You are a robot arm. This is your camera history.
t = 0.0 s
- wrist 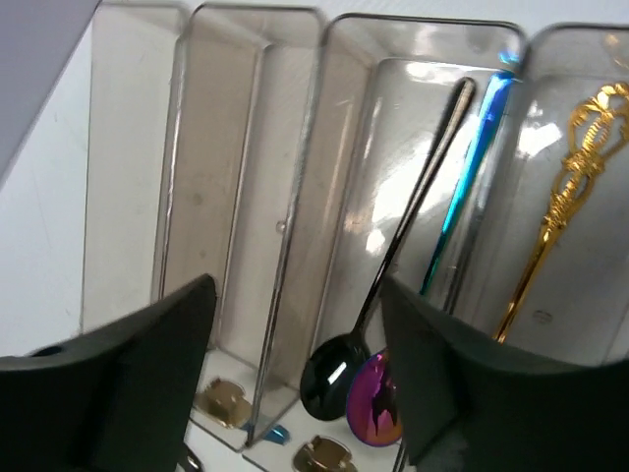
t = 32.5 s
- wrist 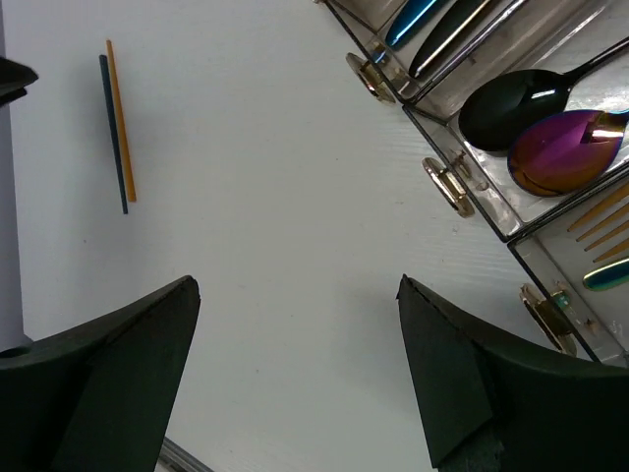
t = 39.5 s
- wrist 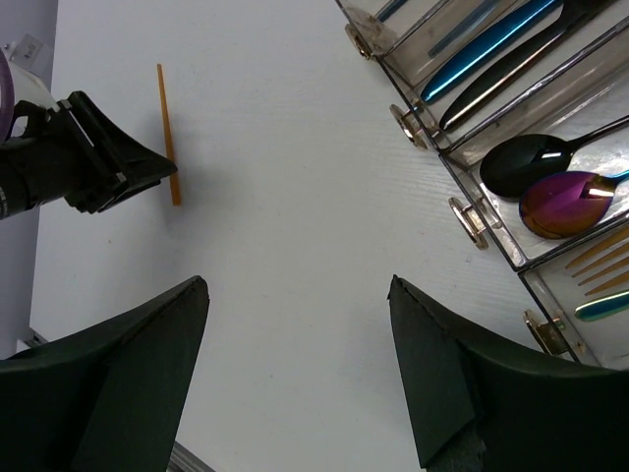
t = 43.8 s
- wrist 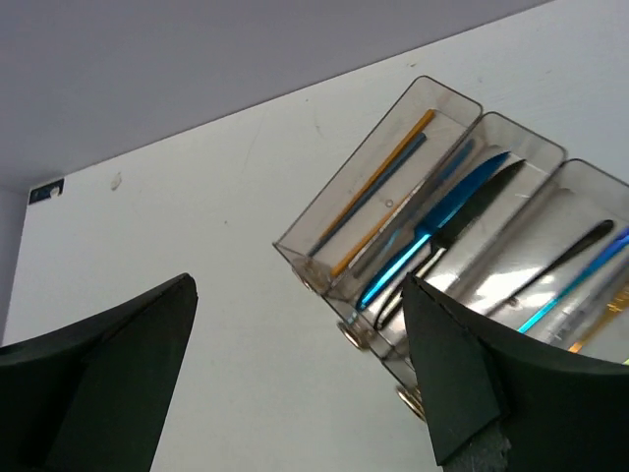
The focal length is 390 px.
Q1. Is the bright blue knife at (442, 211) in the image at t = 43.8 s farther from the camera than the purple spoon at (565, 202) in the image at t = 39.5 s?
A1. yep

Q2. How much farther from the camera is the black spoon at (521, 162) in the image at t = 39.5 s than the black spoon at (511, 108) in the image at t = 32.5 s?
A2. 4.4 cm

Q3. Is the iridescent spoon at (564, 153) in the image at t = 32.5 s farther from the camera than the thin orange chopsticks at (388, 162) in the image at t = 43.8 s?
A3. nope

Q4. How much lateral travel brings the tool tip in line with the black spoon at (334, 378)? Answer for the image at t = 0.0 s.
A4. right 1.8 cm

